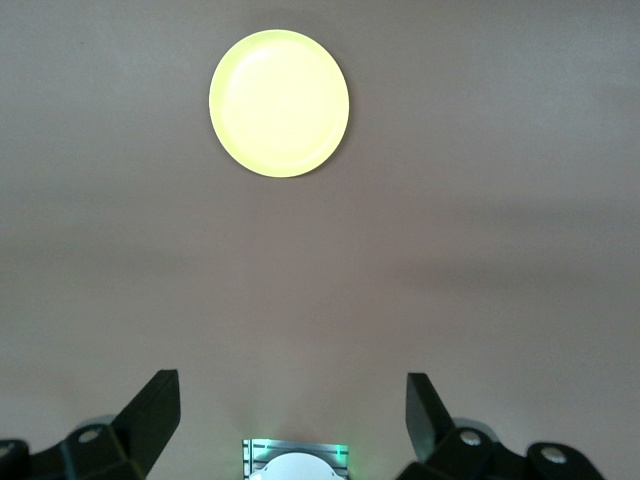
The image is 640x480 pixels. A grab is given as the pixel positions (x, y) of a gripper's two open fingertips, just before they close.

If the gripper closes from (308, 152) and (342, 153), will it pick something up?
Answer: No

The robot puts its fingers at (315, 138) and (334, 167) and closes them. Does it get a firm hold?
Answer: Yes

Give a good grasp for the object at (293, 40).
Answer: [[325, 105], [354, 101]]

